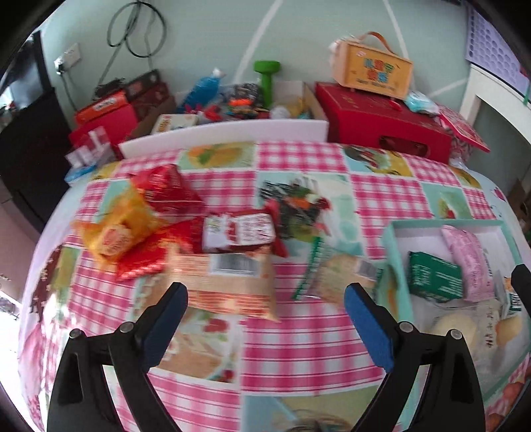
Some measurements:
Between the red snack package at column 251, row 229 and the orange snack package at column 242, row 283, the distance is 5.8cm.
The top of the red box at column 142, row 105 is 6.2cm above the table.
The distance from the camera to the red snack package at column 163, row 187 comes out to 18.8cm.
